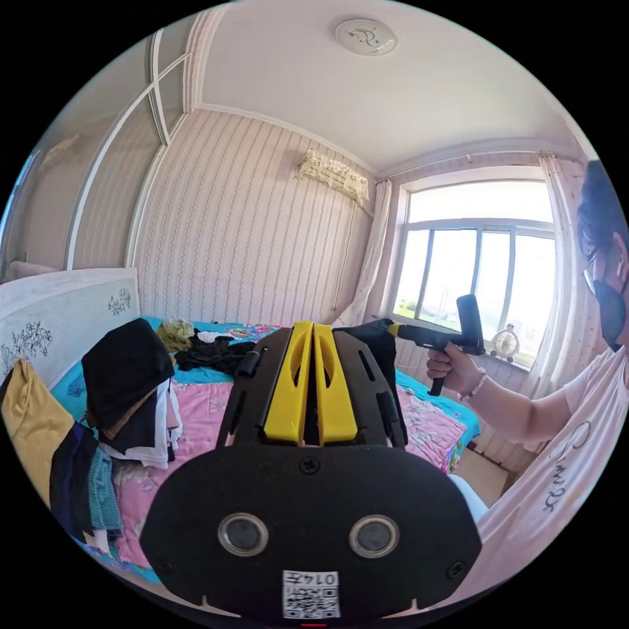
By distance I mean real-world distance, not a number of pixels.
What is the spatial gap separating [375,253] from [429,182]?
1.490 m

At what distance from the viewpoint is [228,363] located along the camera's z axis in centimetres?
123.1

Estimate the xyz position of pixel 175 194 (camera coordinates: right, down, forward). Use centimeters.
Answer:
(-159.0, -143.8, 141.7)

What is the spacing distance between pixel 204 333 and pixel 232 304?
69.5cm

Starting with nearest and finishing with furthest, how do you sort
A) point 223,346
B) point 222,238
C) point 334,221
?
point 223,346 → point 222,238 → point 334,221

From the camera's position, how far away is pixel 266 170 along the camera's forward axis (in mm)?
1823

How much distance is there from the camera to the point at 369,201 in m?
2.662

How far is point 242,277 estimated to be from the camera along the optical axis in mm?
2139

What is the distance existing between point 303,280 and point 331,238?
2.479 feet

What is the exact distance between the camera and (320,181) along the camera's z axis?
2.207 meters

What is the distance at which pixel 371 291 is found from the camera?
9.251ft

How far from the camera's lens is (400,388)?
1.346 meters

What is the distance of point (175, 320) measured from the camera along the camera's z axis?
1479 mm

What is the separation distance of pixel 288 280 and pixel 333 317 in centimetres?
95.2

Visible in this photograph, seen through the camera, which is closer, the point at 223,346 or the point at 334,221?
the point at 223,346

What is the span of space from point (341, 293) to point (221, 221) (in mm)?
2021

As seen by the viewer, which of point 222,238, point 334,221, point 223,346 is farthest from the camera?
point 334,221

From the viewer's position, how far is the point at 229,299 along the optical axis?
2.143m

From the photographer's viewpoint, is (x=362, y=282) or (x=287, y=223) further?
(x=362, y=282)

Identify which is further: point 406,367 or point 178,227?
point 406,367

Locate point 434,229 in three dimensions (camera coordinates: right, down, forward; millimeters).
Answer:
(1729, -1340, 2183)

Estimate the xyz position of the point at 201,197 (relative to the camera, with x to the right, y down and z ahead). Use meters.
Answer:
(-1.314, -1.416, 1.585)

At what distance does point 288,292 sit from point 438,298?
6.697 ft
